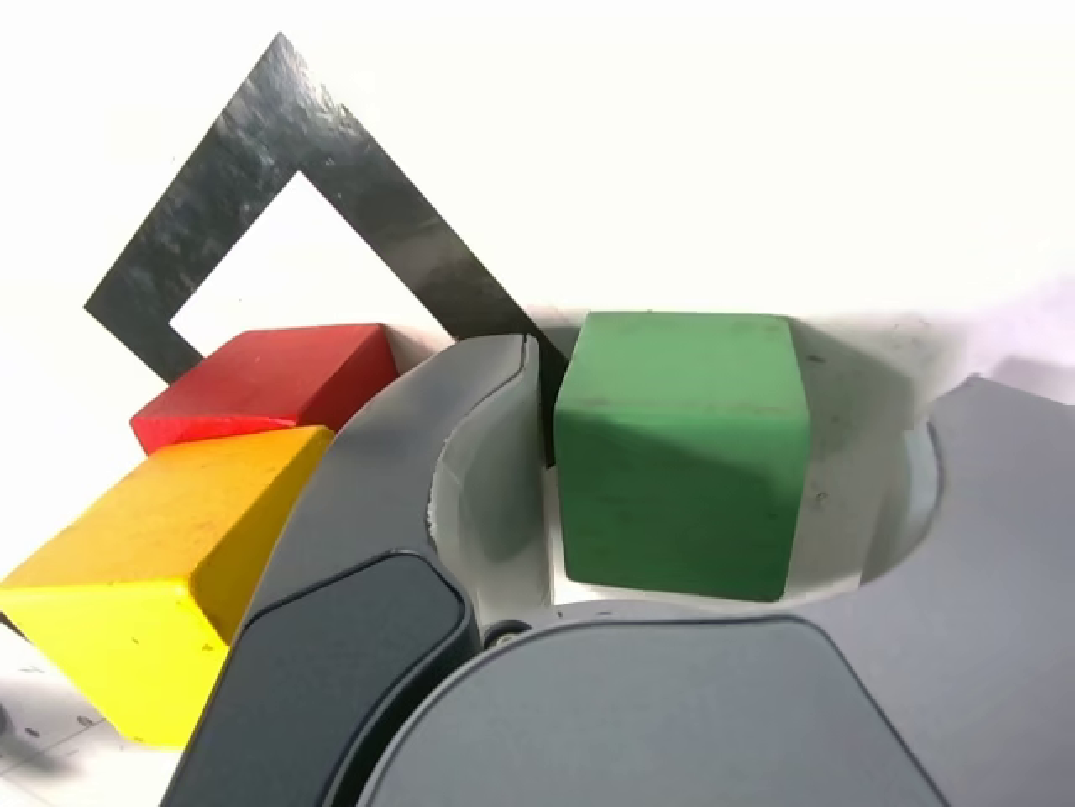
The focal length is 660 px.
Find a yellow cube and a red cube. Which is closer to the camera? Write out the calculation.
Yellow cube: pixel (152, 562), depth ≈ 9.2 cm
Red cube: pixel (267, 377), depth ≈ 13.5 cm
Compare the depths: 9.2 < 13.5
Closer: yellow cube
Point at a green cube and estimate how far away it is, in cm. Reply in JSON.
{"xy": [681, 453], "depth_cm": 10.6}
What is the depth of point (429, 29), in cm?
11.6
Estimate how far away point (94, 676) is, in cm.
10.4
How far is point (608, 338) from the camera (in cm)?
12.6
